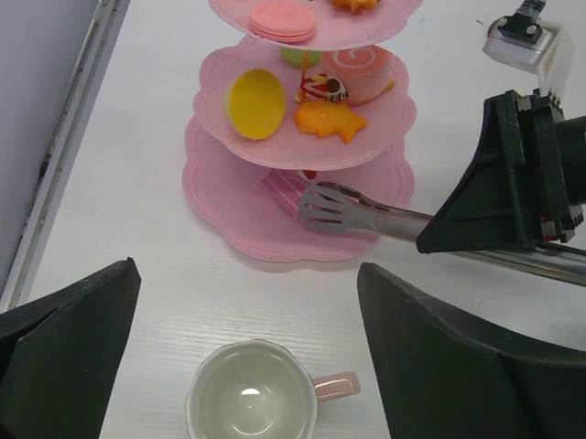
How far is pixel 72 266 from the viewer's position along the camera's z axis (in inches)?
15.47

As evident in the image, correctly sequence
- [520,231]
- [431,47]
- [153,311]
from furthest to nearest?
[431,47], [153,311], [520,231]

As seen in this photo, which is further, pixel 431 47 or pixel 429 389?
pixel 431 47

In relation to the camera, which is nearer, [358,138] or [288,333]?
[358,138]

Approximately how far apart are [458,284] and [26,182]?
1.664 feet

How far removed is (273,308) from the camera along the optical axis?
39.2 centimetres

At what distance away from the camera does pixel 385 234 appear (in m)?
0.361

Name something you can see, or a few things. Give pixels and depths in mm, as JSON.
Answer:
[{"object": "pink pastry", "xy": [285, 187], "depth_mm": 437}, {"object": "pink mug", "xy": [253, 393], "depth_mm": 292}]

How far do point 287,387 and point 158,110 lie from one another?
0.374 meters

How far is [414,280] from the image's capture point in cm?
41.9

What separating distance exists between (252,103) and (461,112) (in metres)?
0.323

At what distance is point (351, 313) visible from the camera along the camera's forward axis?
0.397 m

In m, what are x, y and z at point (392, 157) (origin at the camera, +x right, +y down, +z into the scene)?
(0.114, -0.072, 0.472)

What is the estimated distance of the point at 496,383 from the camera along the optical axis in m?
0.067

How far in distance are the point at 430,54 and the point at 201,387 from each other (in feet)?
1.743

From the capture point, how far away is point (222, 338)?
1.226ft

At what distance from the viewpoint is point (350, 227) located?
382 millimetres

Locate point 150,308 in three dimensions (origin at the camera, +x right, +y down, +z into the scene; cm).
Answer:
(-14.1, 8.8, 38.1)
